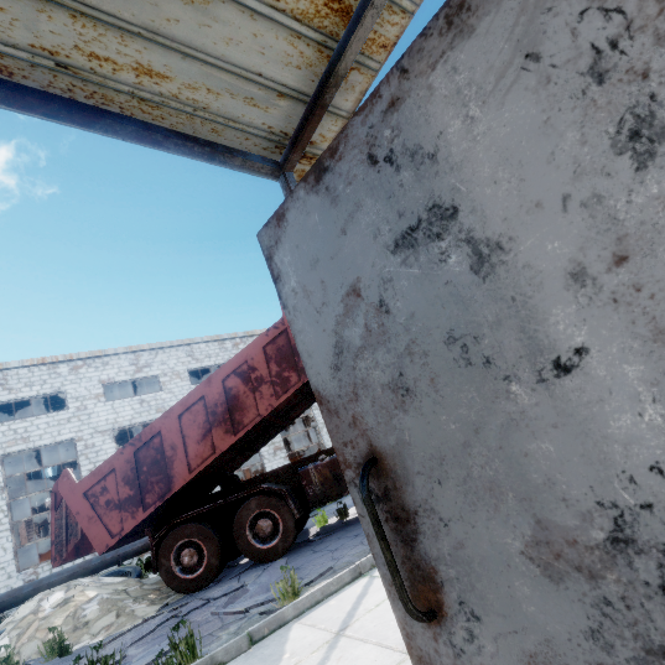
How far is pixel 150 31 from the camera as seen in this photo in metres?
1.58

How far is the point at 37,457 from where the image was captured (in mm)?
33059

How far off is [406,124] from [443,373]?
0.63 m

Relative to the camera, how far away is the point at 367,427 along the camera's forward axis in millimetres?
1140

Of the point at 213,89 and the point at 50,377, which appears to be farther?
the point at 50,377

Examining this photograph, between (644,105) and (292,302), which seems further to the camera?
(292,302)

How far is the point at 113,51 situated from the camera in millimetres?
1618

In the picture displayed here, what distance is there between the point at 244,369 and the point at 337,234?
7.68 metres

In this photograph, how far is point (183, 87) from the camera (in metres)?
1.79

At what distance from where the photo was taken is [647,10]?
2.22 feet

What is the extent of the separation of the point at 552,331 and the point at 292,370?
784cm

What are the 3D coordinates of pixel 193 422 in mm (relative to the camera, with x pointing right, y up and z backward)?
(-2909, -1912, -8269)

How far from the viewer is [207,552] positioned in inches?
302

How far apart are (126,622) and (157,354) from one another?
18130 millimetres

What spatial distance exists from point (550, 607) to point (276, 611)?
461 cm

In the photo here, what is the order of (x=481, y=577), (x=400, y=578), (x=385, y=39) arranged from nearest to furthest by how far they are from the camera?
(x=481, y=577) → (x=400, y=578) → (x=385, y=39)

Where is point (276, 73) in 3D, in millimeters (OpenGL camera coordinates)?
(-248, 1150, -1823)

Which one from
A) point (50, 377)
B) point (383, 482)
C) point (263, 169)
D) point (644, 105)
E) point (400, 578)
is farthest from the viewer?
point (50, 377)

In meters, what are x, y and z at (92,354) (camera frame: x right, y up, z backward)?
(-12.96, -1.25, -21.48)

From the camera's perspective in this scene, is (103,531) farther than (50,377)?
No

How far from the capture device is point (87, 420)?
20.2 m

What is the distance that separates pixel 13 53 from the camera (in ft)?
5.12

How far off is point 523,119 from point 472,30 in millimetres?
248
